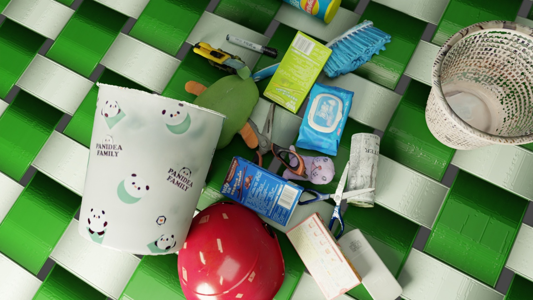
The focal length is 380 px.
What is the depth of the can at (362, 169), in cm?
78.4
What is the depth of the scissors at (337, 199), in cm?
76.4
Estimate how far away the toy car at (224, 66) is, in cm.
89.1
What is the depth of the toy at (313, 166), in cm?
80.6
